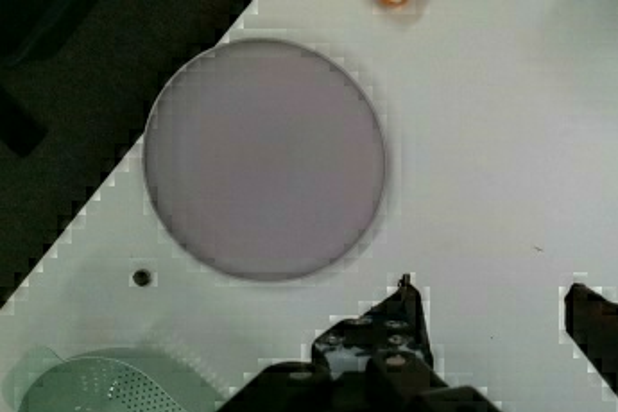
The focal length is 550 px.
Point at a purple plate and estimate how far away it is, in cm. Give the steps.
Location: (264, 156)
Edge pixels: (144, 160), (386, 160)
Apparent size = 386 - 144 = 242 px
Real size ≈ 20.9 cm
Depth = focal length · real size / apparent size = 550 · 20.9 / 242 = 47.5 cm
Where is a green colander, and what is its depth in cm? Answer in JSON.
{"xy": [108, 394], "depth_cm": 46.5}
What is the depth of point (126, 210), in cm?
48.1
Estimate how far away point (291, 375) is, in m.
0.103
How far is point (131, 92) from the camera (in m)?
1.217
